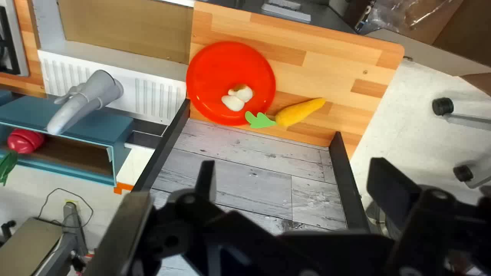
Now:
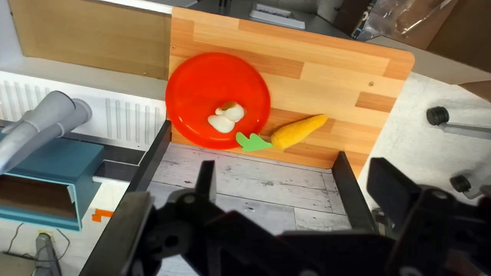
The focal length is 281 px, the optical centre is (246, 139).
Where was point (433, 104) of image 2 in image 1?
[439, 95]
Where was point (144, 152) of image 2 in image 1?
[166, 126]
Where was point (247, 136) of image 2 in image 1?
[255, 115]
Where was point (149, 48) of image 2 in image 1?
[173, 35]
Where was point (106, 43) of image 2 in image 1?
[136, 30]
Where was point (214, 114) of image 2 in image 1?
[227, 94]
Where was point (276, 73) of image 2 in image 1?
[281, 60]
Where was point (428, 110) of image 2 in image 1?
[433, 101]
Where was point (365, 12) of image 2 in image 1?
[368, 6]
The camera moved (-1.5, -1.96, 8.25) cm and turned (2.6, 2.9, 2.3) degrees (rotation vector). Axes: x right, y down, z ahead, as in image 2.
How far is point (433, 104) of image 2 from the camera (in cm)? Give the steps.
Same point in image 1: (439, 95)
Lens distortion: small
With the camera's turn undone = (439, 95) rotated by (-2.6, -2.9, -2.3) degrees = (416, 102)
Shift in x = 416 - 433 = -17 px
Pixels from centre = 416 - 246 = 170 px
Depth = (focal length * move right - pixels from centre * move ahead) / shift = (281 * (-1.5) - 170 * 8.25) / (-17) = (-421.5 - 1402.5) / (-17) = -1824 / (-17) = 107.3 cm
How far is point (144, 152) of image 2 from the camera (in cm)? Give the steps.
Same point in image 1: (166, 126)
Lens distortion: small
With the camera's turn undone = (166, 126) rotated by (-2.6, -2.9, -2.3) degrees = (150, 142)
Shift in y = 142 - 152 = -10 px
Pixels from centre = 142 - 139 = 3 px
Depth = (focal length * move down - pixels from centre * move ahead) / shift = (281 * (-1.96) - 3 * 8.25) / (-10) = (-550.76 - 24.75) / (-10) = -575.51 / (-10) = 57.6 cm
